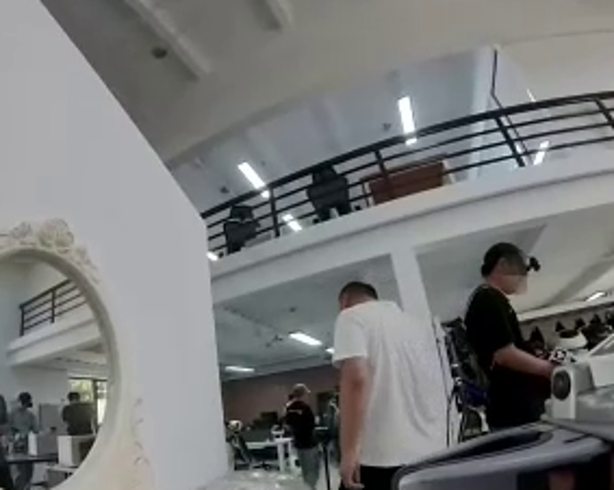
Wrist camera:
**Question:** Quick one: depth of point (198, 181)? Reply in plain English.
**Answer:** It's about 560 cm away.

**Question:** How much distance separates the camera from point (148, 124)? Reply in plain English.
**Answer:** Depth: 479 cm.

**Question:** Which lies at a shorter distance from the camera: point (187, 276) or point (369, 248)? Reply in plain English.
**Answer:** Point (187, 276) is closer to the camera.

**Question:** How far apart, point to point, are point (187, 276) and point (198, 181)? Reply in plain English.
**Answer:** It comes to 468 cm.

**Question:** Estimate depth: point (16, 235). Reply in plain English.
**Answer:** About 59 cm.

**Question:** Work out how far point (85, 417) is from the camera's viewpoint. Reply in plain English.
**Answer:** Maybe 63 cm.

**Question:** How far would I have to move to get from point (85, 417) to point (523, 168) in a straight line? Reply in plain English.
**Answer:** They're about 371 cm apart.

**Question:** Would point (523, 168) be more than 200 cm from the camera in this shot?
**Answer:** Yes

